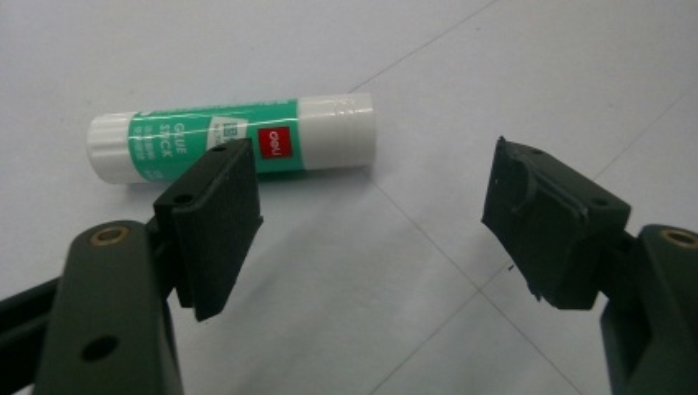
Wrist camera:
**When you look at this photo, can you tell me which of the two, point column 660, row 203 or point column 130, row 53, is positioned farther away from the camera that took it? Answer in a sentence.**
That would be point column 130, row 53.

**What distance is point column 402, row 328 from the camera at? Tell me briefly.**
Looks like 11.3 cm.

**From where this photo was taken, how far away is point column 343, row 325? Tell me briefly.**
About 11.4 cm.

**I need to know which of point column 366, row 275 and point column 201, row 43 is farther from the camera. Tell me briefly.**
Farther: point column 201, row 43

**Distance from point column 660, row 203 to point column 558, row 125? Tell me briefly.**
4.5 cm or so.

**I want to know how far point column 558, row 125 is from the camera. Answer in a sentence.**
Its depth is about 14.6 cm.

